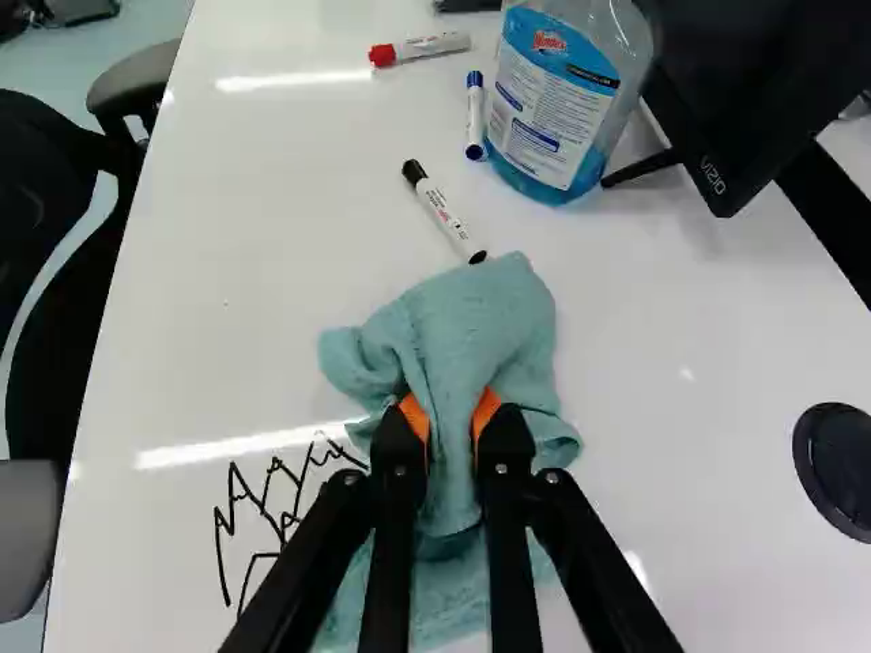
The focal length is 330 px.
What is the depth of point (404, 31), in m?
0.403
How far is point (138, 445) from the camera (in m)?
0.204
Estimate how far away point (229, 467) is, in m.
0.201
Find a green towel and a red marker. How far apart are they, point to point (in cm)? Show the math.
Green towel: at (470, 329), depth ≈ 14.4 cm
Red marker: at (452, 41), depth ≈ 37.5 cm
Gap across the image ≈ 34.4 cm
Depth gap = 37.5 - 14.4 = 23.1 cm
Total distance = sqrt(gap across the image^2 + depth gap^2) = sqrt(34.4^2 + 23.1^2) = 41.4 cm
